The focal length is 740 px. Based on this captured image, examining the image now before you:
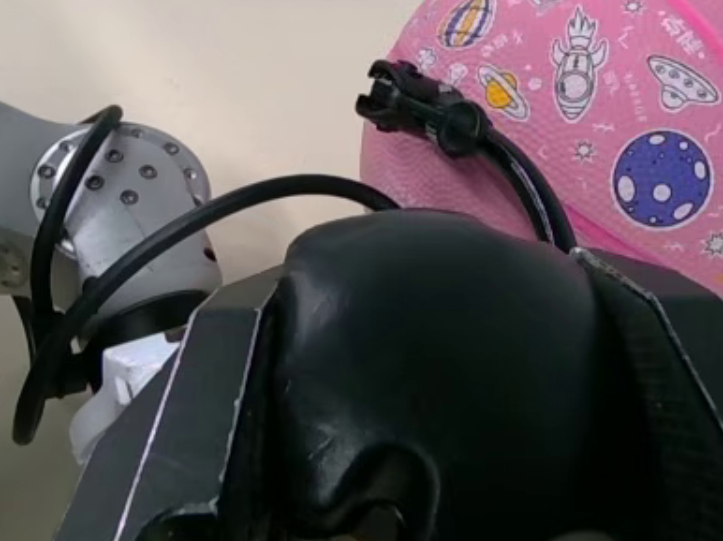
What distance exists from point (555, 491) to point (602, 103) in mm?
157

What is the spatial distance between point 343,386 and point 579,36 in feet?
0.56

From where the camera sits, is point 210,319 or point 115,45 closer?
point 210,319

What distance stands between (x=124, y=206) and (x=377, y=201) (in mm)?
84

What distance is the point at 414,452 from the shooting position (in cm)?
6.6

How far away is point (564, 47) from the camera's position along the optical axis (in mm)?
206

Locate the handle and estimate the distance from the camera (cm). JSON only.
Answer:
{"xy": [433, 375], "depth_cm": 6.9}

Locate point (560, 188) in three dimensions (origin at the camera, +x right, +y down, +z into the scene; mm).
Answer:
(56, -23, 205)

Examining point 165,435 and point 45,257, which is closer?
point 165,435

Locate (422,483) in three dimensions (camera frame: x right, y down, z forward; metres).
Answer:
(0.005, 0.019, 0.066)

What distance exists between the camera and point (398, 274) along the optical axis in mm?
75

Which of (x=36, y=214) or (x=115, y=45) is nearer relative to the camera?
(x=36, y=214)

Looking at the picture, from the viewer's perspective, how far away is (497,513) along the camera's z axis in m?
0.07

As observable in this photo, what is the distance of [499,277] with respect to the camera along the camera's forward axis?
0.08 metres

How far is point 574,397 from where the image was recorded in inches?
2.80

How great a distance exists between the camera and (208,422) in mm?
63

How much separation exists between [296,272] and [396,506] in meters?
0.03

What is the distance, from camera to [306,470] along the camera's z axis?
66 millimetres
